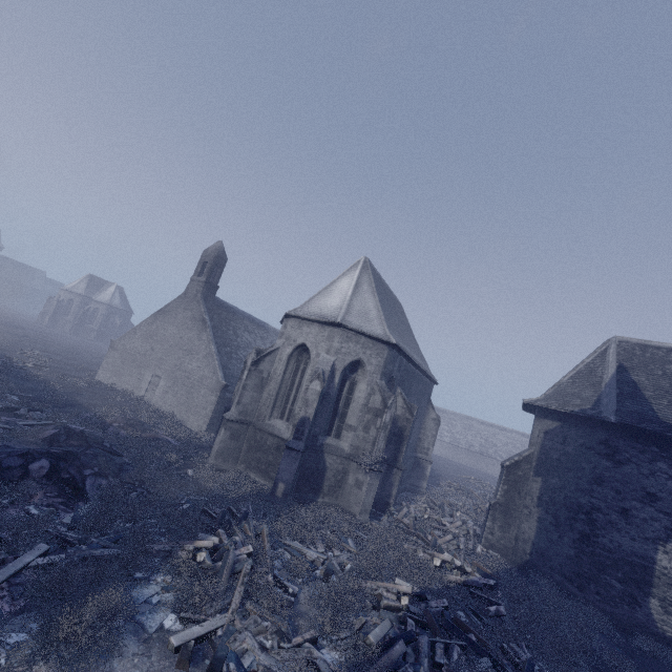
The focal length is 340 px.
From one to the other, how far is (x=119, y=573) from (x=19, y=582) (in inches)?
57.4

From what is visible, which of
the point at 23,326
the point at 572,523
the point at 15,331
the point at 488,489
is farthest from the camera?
the point at 23,326

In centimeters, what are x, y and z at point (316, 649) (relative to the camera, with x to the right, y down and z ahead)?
(-37, 591, 634)

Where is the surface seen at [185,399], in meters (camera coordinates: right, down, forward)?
(-9.78, 4.12, 21.81)

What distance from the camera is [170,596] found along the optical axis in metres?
6.41

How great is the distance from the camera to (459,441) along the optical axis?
207 feet

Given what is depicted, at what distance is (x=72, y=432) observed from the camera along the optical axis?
38.2 ft

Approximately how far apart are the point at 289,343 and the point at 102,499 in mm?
8680

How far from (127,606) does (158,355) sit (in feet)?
71.0

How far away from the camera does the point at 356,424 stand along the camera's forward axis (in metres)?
14.6

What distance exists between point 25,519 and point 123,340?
2243cm

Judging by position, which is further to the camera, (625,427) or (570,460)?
(570,460)

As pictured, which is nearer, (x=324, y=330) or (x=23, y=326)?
(x=324, y=330)

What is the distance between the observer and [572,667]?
7.70m

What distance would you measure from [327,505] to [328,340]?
6.85m

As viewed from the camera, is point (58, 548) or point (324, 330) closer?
point (58, 548)

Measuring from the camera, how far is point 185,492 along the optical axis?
1082 cm

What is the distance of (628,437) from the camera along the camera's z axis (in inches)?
516

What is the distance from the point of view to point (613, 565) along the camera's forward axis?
12.3m

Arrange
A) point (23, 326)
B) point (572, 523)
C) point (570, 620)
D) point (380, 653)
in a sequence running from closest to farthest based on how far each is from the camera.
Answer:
point (380, 653) → point (570, 620) → point (572, 523) → point (23, 326)

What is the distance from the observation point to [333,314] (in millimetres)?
15172

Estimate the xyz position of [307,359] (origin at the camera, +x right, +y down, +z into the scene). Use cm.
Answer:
(-132, 108, 1538)

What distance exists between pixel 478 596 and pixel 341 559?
4212 mm
